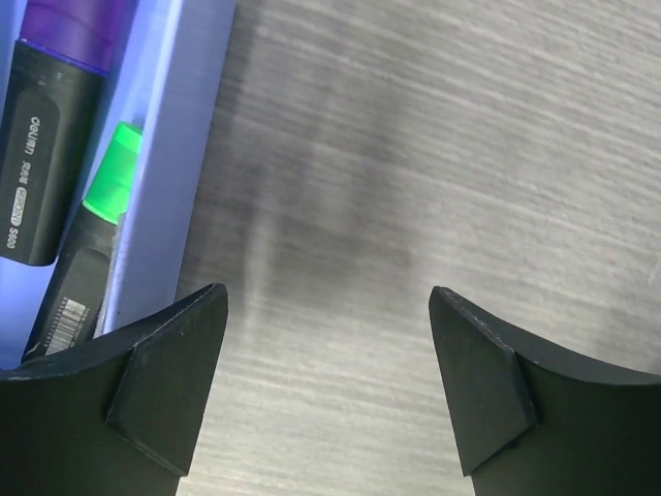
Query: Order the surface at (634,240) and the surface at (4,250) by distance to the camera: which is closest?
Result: The surface at (4,250)
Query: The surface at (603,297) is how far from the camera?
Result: ~187 millimeters
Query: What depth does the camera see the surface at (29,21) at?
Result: ~125 millimeters
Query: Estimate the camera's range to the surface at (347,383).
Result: ~187 millimeters
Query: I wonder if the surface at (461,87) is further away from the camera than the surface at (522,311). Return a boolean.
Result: False
